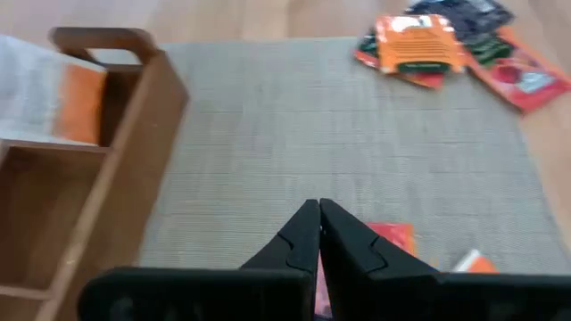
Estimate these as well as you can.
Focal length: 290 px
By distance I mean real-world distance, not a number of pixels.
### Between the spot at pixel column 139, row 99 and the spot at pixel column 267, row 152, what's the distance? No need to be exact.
92 mm

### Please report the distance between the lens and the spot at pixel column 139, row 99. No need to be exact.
180 mm

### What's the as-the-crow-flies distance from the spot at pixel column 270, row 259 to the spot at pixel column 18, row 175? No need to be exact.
197 mm

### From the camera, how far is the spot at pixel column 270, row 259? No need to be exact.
62 mm

